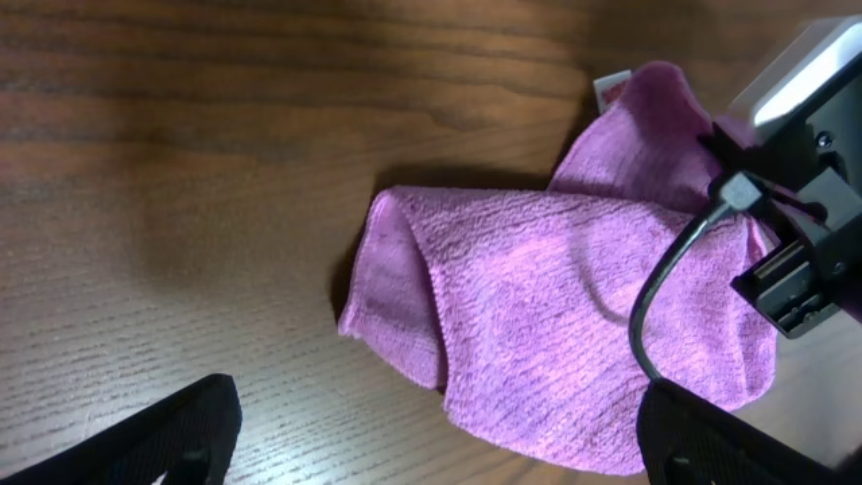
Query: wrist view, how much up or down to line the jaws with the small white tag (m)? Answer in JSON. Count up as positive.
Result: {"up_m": 0.044}
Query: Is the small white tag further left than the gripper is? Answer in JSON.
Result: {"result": false}
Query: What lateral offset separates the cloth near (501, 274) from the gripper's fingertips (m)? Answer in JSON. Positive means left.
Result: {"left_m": -0.029}
